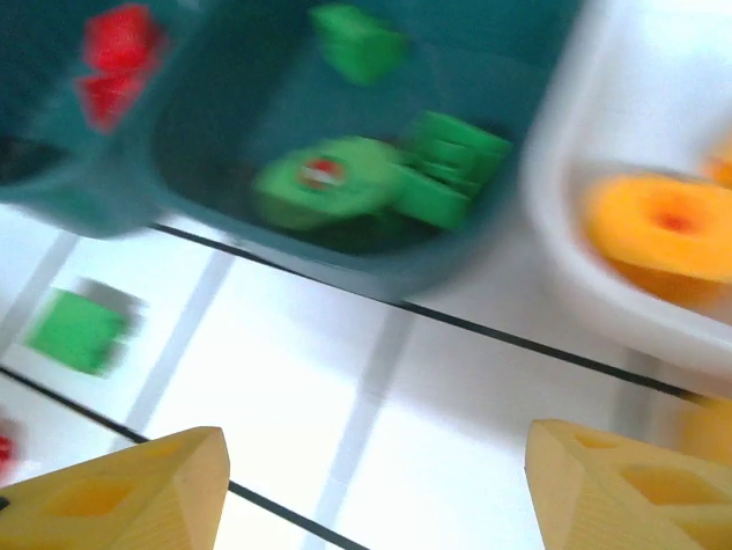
The camera sees the spot at pixel <17, 454> at a depth of 8.5 inches.
Between the spot at pixel <413, 484> and the spot at pixel <327, 13>, the nearer to the camera turns out to be the spot at pixel <413, 484>.
In camera coordinates, the spot at pixel <705, 293> has a depth of 6.9 inches.
The estimated depth of the spot at pixel <355, 358> from the camera is 8.1 inches.
